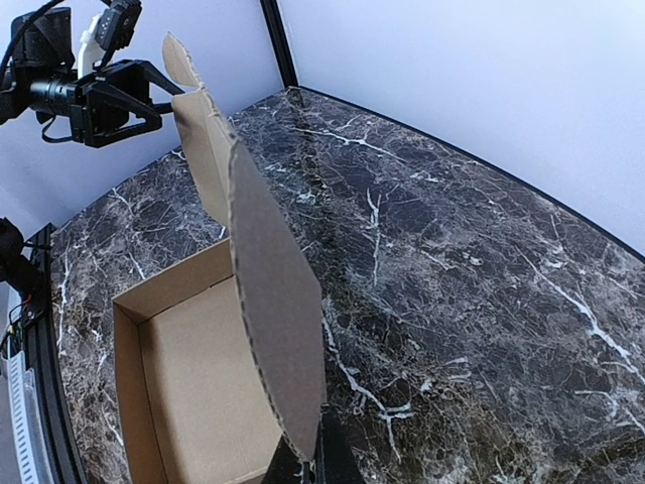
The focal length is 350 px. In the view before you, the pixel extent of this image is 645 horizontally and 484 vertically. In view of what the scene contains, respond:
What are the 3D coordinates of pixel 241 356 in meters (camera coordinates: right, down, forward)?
(-0.078, 0.123, 0.356)

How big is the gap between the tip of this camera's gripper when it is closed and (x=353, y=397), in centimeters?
24.1

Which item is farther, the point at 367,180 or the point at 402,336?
the point at 367,180

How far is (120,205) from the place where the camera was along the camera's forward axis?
2.070ft

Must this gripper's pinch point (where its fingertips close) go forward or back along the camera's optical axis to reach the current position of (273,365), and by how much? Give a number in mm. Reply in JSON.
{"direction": "back", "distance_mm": 21}

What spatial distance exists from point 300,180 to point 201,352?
307 millimetres

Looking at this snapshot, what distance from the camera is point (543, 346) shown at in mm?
293

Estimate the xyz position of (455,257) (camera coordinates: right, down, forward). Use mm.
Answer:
(171, 18, 392)

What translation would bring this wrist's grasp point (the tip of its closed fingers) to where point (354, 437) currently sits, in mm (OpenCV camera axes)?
(38, 128, 190)

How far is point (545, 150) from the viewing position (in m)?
0.410

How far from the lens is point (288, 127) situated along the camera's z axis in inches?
26.69

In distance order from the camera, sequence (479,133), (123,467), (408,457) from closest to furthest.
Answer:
(408,457) → (123,467) → (479,133)

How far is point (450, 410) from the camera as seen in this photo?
280 mm

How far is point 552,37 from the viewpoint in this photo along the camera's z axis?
0.995ft

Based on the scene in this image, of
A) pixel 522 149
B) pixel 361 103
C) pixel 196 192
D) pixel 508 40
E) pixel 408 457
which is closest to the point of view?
pixel 408 457

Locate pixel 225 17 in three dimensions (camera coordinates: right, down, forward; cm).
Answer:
(-21.0, -53.7, 68.7)

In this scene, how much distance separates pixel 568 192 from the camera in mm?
407

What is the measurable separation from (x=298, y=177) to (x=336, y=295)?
0.236 metres

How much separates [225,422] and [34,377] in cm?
34.6

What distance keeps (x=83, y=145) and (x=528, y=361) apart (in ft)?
2.906

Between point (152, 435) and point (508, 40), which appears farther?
point (508, 40)

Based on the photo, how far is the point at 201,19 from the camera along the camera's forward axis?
0.656 m

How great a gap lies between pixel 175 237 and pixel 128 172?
35.6 centimetres

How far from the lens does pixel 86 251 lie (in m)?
0.556

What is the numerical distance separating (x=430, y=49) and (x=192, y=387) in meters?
0.586

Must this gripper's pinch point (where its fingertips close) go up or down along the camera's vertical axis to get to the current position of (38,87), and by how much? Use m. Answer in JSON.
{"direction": "up", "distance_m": 0.222}

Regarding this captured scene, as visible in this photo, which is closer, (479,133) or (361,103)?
(479,133)
